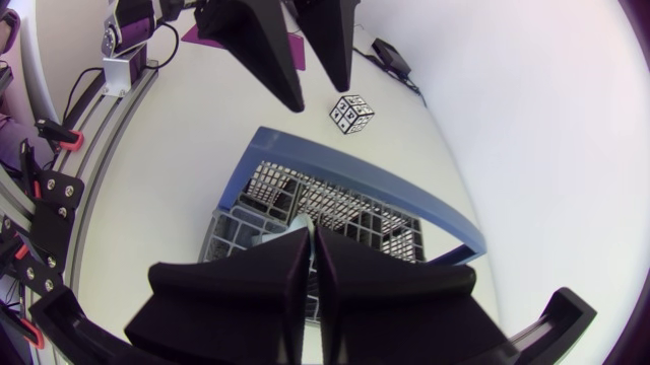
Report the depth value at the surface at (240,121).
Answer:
38.7 centimeters.
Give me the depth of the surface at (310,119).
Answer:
47.2 centimeters.
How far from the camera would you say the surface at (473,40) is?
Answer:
62.6 centimeters.
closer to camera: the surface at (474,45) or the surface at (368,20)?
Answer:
The surface at (474,45).
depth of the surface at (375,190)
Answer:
11.9 centimeters.
